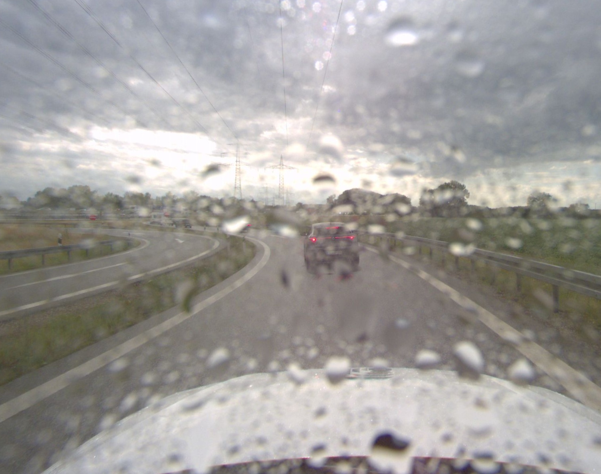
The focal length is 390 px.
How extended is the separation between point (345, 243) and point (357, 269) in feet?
2.99

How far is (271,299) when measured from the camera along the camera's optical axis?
8168 mm

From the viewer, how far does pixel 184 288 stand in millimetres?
10129

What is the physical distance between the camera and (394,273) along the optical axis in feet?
34.8

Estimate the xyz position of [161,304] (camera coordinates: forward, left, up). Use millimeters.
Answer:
(8159, 2633, -1288)

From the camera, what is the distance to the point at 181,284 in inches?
395

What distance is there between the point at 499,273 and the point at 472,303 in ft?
11.2

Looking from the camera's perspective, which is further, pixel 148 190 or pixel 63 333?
pixel 148 190

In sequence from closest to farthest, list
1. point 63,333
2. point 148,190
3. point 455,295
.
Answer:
point 63,333 → point 455,295 → point 148,190

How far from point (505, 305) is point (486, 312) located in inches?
23.8

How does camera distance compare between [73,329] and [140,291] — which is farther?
[140,291]

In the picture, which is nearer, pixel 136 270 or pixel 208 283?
pixel 208 283

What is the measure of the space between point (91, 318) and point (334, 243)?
677 cm

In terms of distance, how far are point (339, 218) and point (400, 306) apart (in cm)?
550

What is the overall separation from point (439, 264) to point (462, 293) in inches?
192

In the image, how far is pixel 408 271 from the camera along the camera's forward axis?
34.5ft

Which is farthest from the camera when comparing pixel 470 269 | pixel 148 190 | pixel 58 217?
pixel 148 190

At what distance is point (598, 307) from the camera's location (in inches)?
228

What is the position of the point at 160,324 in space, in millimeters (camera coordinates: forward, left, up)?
(6708, 2183, -1376)

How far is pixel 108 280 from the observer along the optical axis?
11.3 meters

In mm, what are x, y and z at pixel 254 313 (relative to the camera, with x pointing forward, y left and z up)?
(7047, 740, -1308)

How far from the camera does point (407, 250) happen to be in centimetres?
1707

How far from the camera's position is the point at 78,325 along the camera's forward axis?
6.51 metres
